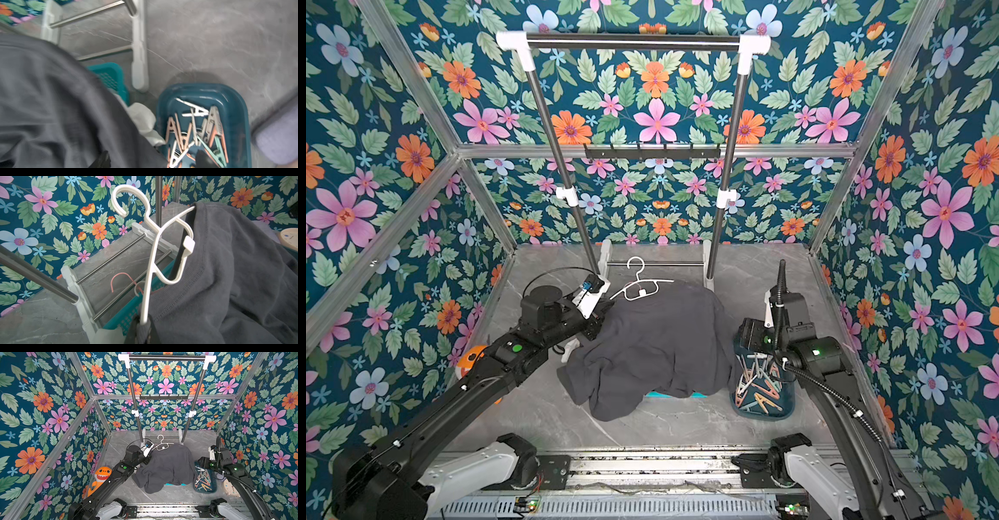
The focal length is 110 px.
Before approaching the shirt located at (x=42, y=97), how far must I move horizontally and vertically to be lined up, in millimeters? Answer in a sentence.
The gripper is lined up with the shirt located at (x=42, y=97) once it moves 120mm to the left and 25mm up.
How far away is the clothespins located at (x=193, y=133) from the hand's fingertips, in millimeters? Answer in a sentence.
From the end effector fingertips to the clothespins located at (x=193, y=133) it is 200mm.
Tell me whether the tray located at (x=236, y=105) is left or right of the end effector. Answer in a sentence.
To center on the tray located at (x=236, y=105), the arm must translate right.
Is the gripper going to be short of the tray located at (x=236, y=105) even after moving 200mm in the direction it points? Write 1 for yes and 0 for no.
0
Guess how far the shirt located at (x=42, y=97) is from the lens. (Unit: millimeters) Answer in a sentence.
The camera sees the shirt located at (x=42, y=97) at a depth of 127mm.
